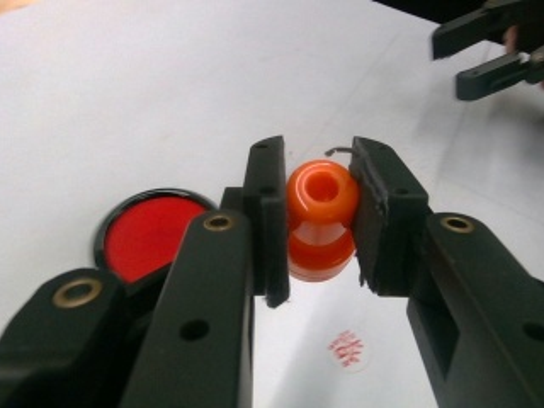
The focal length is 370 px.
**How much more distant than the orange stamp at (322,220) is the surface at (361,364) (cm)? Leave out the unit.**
8

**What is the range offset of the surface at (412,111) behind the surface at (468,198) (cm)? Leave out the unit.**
6

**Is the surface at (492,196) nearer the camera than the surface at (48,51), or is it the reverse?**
surface at (492,196)

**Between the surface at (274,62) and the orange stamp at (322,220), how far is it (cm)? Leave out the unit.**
27

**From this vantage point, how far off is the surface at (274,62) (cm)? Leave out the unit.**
33

